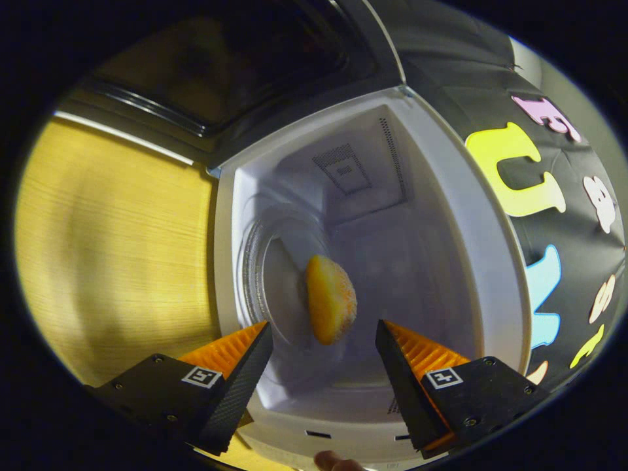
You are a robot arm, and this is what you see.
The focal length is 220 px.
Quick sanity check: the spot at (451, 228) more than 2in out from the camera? Yes
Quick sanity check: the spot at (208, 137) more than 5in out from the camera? Yes
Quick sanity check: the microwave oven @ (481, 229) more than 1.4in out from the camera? Yes
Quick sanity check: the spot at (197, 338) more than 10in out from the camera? No
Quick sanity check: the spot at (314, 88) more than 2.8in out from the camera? Yes
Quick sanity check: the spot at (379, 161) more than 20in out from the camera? No
